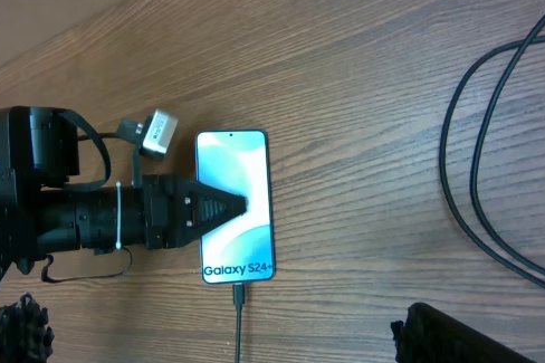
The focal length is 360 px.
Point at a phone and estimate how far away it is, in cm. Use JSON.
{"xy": [231, 151], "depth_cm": 39.4}
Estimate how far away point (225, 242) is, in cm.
38.6
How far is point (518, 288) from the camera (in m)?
0.284
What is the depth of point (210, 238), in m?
0.389
